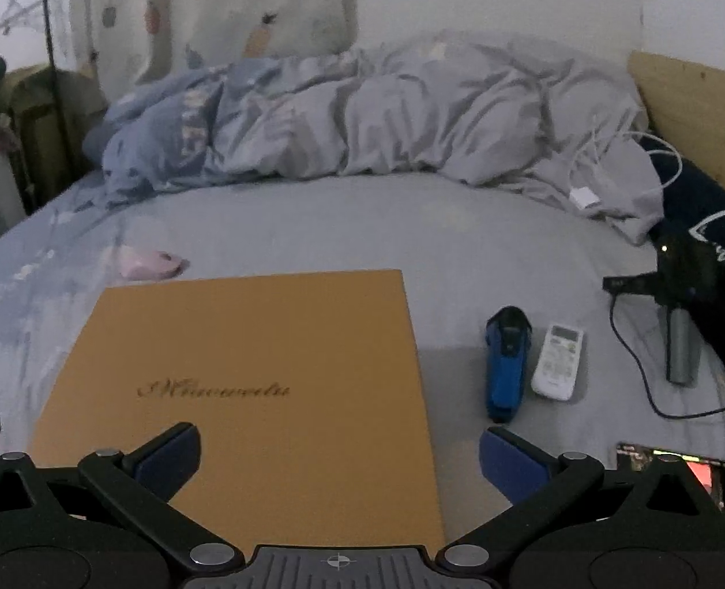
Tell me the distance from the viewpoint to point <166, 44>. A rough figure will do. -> 127 centimetres
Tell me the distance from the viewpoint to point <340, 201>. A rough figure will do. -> 83 centimetres
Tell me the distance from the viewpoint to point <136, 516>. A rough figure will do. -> 6 centimetres
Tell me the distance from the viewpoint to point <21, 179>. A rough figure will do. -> 119 centimetres
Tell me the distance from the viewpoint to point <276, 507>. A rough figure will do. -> 21 centimetres
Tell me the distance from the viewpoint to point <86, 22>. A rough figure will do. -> 118 centimetres
